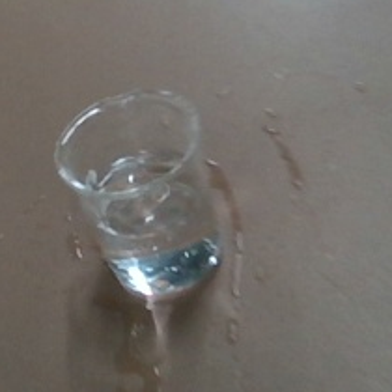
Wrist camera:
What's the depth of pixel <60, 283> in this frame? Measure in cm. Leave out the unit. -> 27.4
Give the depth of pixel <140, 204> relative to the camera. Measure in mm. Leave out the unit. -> 271
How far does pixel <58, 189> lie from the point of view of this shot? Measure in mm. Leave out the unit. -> 306
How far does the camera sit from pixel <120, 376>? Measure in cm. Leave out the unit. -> 24.5
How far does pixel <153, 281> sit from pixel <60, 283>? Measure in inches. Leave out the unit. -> 1.5
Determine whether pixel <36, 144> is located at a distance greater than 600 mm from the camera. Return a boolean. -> false
